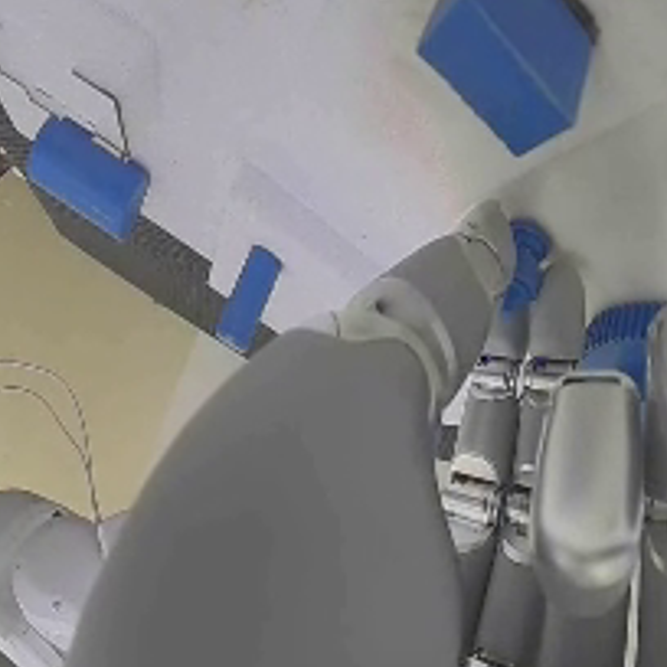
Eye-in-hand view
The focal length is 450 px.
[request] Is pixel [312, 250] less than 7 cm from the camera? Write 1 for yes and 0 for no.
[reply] 0
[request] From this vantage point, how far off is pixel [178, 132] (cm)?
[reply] 17.2 cm
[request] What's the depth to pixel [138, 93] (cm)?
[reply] 13.7 cm
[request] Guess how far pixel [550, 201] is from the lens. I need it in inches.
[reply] 4.0 in
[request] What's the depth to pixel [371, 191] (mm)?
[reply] 139 mm
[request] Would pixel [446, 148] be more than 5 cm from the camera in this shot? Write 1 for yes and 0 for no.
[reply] 1
